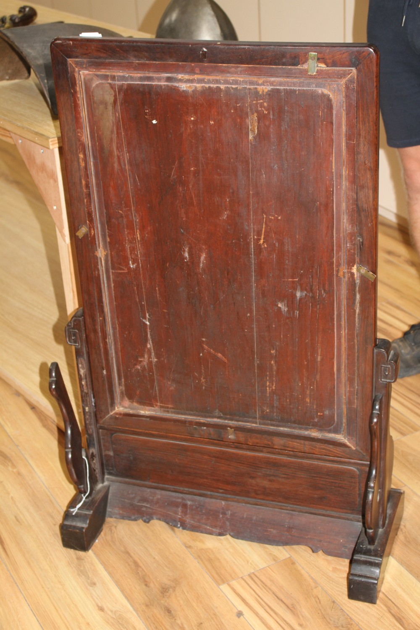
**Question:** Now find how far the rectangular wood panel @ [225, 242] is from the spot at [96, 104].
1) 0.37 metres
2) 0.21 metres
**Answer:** 1

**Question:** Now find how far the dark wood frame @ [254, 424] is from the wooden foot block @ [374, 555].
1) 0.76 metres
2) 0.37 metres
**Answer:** 2

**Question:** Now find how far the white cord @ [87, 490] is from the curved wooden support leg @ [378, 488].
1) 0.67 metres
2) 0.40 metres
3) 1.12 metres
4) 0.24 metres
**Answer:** 1

